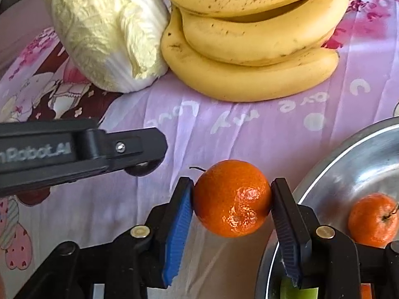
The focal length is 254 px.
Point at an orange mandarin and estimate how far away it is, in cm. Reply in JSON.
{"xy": [231, 199], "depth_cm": 10.6}
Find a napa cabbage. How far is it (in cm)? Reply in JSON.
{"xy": [104, 24], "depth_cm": 17.5}
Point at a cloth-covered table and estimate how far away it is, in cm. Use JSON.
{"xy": [390, 58], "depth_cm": 22.6}
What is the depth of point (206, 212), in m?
0.109
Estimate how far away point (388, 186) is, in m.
0.163
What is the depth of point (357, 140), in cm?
15.9
